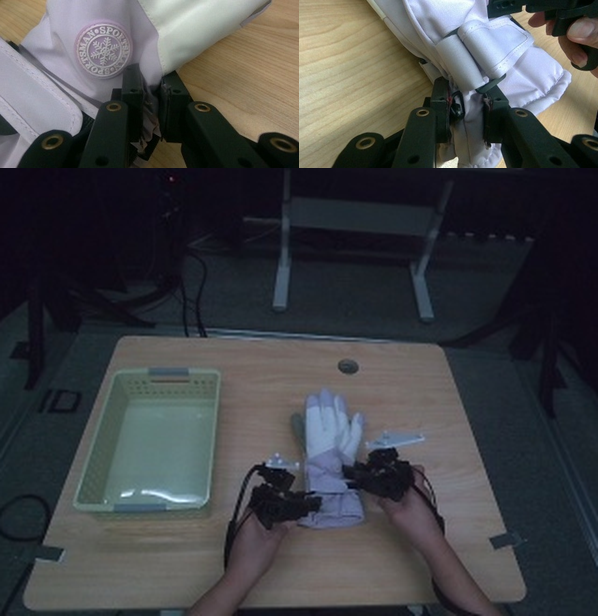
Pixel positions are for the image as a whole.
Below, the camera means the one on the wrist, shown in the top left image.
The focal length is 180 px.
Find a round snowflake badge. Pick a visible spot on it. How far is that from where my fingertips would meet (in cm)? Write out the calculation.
Where the fingertips would meet: at (143, 81), depth ~ 11.2 cm
Round snowflake badge: at (102, 49), depth ~ 8.9 cm
Ahead = object depth - fingertip depth = 8.9 - 11.2 = -2.3 cm
Right of the fingertips ~ -2.2 cm
Down from the fingertips ~ -1.8 cm
Distance = sqrt(ahead**2 + right**2 + down**2) = sqrt((-2.3)**2 + (-2.2)**2 + (-1.8)**2) = 3.7 cm
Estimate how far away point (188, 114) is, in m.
0.070
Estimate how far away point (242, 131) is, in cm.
12.4
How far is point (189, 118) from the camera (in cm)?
7.0
